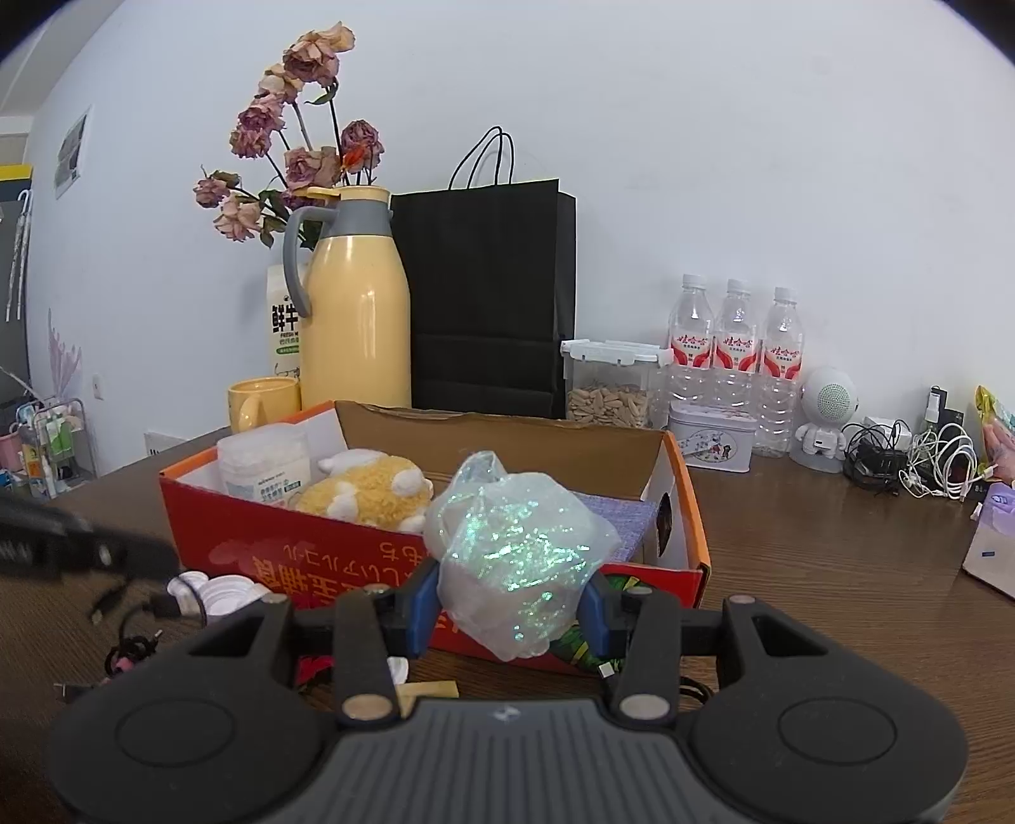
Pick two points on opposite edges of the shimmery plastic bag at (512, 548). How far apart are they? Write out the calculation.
Physical size: about 4.9 cm
Endpoints: (456, 624), (559, 485)
Apparent size = sqrt((559 - 456)^2 + (624 - 485)^2) = 173 px
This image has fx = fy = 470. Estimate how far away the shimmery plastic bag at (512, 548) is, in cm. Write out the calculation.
Depth = focal length * physical size / apparent size = 470 * 4.9 / 173 = 13.3 cm
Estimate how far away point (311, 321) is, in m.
0.484
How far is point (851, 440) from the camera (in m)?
0.520
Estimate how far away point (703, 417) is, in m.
0.499
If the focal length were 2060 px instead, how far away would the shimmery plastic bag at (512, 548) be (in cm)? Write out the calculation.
Depth = focal length * physical size / apparent size = 2060 * 4.9 / 173 = 58.3 cm
